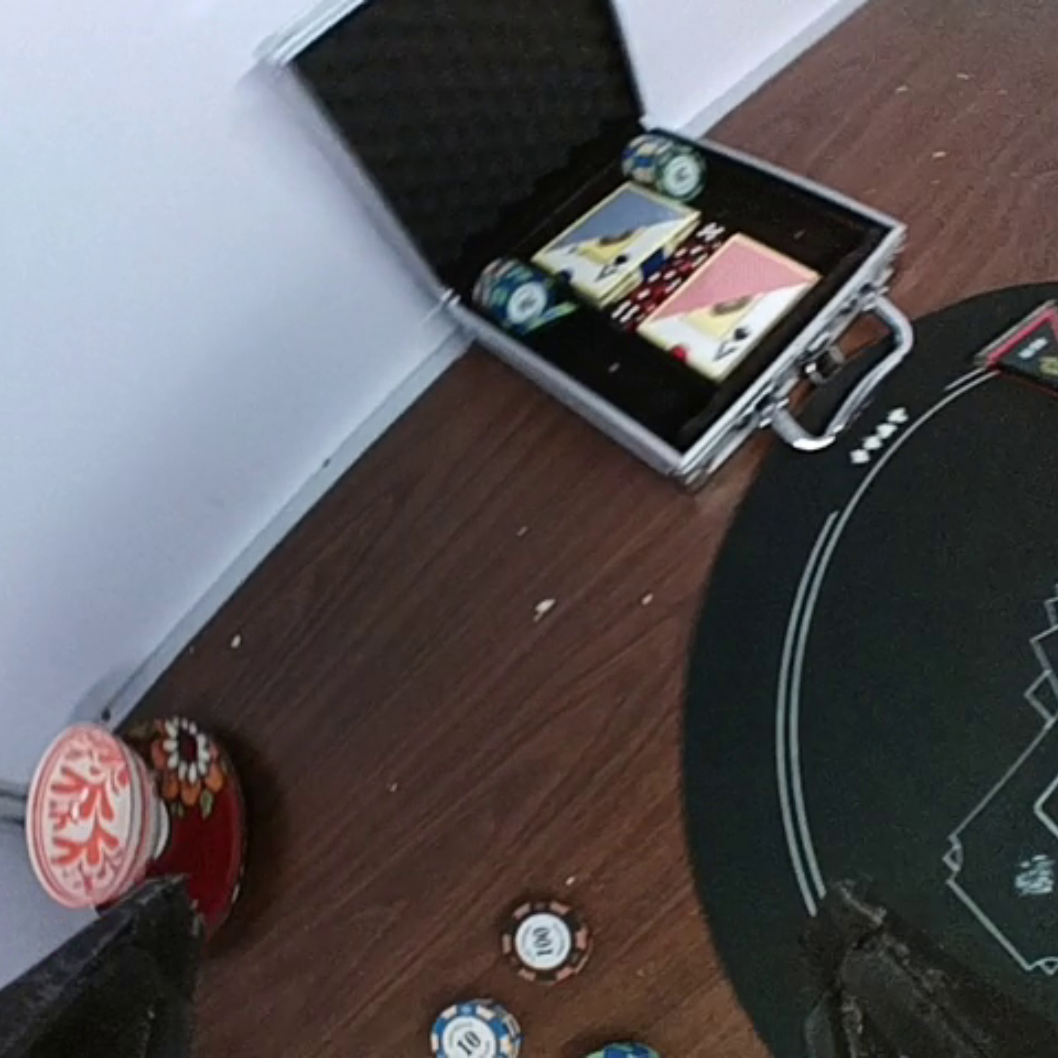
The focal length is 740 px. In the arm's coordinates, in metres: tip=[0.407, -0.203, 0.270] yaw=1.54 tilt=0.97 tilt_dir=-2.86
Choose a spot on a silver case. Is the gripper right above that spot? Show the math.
Silver case: pixel (803, 364)
Where the gripper would land: (725, 906)
Offset right in the image ≈ 0.079 m
Offset up in the image ≈ 0.259 m
Image right, in the arm's axes = (cos(yaw), sin(yaw)) = (cos(1.54), sin(1.54)) = (0.031, 1.000)
Image up, in the arm's axes = (-sin(yaw), cos(yaw)) = (-1.000, 0.031)
Move = offset right × image right + offset up × image up = 0.079 × (0.031, 1.000) + 0.259 × (-1.000, 0.031) = (-0.257, 0.087) m
Goal = tip + move = (0.407, -0.203) + (-0.257, 0.087) = (0.150, -0.116) m
Length of the move = √((-0.257)² + 0.087²) = 0.271 m
Lined up (within 0.02 m)? 0.271 ≥ 0.02, so no
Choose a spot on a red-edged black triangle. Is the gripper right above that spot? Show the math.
Red-edged black triangle: pixel (1032, 351)
Where the gripper would land: (725, 906)
Offset right in the image ≈ 0.213 m
Offset up in the image ≈ 0.250 m
Image right, in the arm's axes = (cos(yaw), sin(yaw)) = (cos(1.54), sin(1.54)) = (0.031, 1.000)
Image up, in the arm's axes = (-sin(yaw), cos(yaw)) = (-1.000, 0.031)
Move = offset right × image right + offset up × image up = 0.213 × (0.031, 1.000) + 0.250 × (-1.000, 0.031) = (-0.243, 0.221) m
Goal = tip + move = (0.407, -0.203) + (-0.243, 0.221) = (0.164, 0.018) m
Length of the move = √((-0.243)² + 0.221²) = 0.328 m
Lined up (within 0.02 m)? 0.328 ≥ 0.02, so no
